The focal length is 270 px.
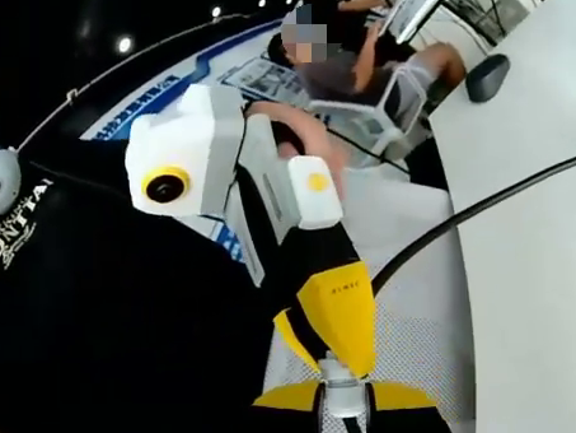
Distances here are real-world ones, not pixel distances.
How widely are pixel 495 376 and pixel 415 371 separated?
0.286 feet

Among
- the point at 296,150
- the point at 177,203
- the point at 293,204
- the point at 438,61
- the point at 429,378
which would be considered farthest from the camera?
the point at 438,61

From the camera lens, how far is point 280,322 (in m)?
0.137

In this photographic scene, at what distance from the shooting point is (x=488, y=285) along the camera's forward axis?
7.38 inches

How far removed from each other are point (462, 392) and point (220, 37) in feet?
12.000

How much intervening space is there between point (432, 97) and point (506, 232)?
1294 mm

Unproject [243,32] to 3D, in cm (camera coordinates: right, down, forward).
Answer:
(-71.2, -248.3, 299.5)

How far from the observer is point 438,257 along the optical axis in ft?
0.891

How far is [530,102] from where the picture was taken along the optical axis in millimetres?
197

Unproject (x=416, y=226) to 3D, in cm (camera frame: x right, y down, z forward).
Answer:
(15.3, 0.9, 29.7)

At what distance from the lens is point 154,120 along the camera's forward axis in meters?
0.124

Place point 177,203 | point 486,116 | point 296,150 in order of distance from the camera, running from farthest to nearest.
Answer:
point 486,116 > point 177,203 > point 296,150

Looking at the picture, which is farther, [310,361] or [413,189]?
[413,189]

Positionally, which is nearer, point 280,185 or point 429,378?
point 280,185

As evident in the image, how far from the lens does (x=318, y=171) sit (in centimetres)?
11.3

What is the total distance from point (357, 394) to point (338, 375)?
0.041 feet

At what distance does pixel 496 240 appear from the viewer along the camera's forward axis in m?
0.200

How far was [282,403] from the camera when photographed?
0.075m

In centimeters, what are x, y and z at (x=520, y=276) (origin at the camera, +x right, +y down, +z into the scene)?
(19.0, 4.5, 15.7)

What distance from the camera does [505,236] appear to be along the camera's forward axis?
0.623ft

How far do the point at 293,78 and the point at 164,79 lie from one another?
4.170ft

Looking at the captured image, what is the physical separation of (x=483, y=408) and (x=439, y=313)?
0.116 metres

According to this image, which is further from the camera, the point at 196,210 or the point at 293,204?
the point at 196,210
